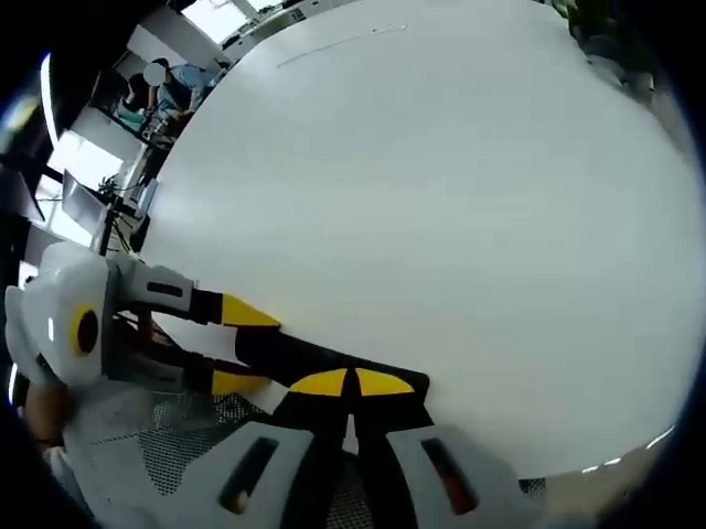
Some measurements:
How much distance separates the camera from the point at (393, 268)?
(A) 8.0 cm
(B) 28.0 cm
(C) 14.9 cm
(D) 4.3 cm
Answer:
C
Estimate how far from the lens the point at (259, 401) is.
(A) 47.1 cm
(B) 15.9 cm
(C) 27.3 cm
Answer:
B
Tell me the distance between the point at (273, 165) and the point at (434, 101).
(A) 36.7 cm
(B) 25.8 cm
(C) 52.4 cm
(D) 18.1 cm
Answer:
D
Need depth of the point at (434, 101) from the camera.
(A) 26.8 cm
(B) 11.0 cm
(C) 17.2 cm
Answer:
C
I need to know which of the point at (310, 349) and the point at (273, 165) is farther from the camera.
(A) the point at (273, 165)
(B) the point at (310, 349)
Answer:
A
